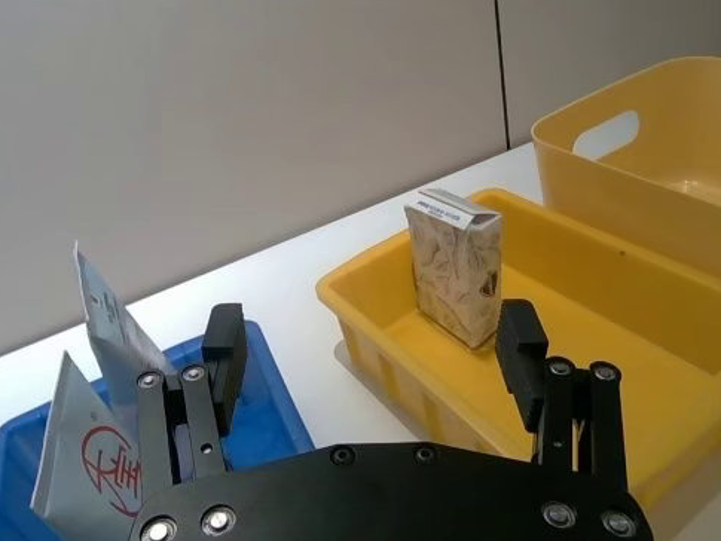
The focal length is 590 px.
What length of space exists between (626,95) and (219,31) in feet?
1.153

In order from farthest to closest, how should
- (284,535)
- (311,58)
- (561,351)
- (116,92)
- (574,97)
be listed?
(574,97) > (311,58) > (116,92) > (561,351) > (284,535)

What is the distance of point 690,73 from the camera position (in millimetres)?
505

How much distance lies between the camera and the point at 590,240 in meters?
0.402

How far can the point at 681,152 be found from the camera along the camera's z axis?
1.784 ft

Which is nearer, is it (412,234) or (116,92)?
(412,234)

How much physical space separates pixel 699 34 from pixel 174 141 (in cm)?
64.0

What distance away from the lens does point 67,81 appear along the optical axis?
0.470m

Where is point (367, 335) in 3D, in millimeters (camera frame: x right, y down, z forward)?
(4, 40, 363)

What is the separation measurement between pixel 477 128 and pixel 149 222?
0.366m

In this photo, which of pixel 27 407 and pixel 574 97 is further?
pixel 574 97

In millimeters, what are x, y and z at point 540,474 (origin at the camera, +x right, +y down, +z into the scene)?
(34, 38, 111)

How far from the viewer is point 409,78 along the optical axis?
59.2cm

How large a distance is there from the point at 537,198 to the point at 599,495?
19.99 inches

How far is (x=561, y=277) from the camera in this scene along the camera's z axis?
0.445 m

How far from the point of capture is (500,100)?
0.649 meters

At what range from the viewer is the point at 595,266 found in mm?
409

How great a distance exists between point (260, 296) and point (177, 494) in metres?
0.447

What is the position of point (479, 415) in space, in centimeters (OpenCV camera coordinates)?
(6.0, 7.3, 29.7)

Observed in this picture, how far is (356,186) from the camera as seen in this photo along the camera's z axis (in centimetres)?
63.0

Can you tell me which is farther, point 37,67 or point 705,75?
point 705,75

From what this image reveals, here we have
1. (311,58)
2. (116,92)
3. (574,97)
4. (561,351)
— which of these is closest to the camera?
(561,351)

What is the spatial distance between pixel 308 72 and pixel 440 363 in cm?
30.2
